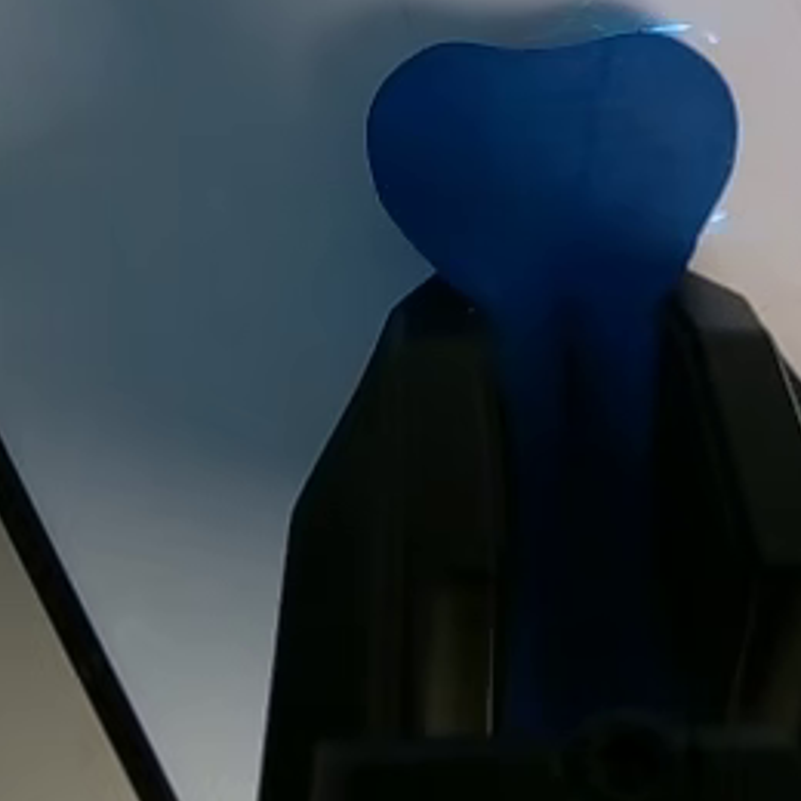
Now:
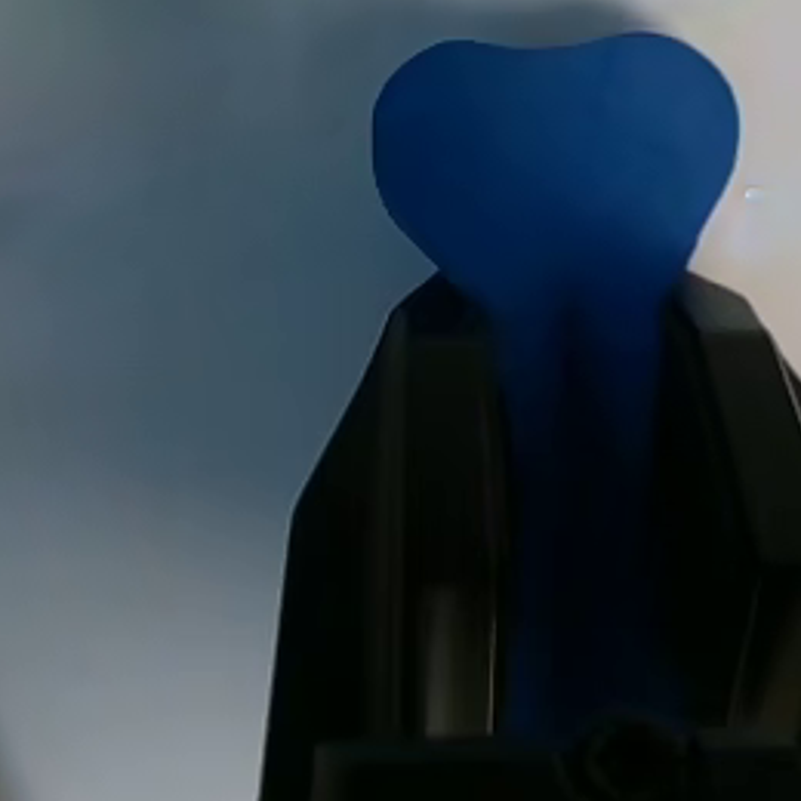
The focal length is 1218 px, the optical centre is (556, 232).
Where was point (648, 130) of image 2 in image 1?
moved
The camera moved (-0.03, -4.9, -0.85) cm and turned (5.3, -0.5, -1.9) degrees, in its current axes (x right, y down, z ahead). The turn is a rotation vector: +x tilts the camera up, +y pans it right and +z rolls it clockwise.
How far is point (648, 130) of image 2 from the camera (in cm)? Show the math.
Same point in image 1: it moved, so can't triangulate
Depth by eye: about 12.5 cm
